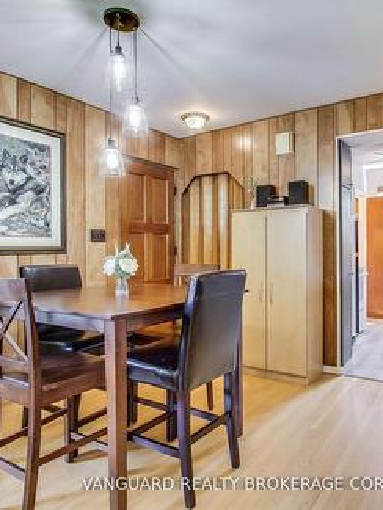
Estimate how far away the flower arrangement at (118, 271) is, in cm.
227.3
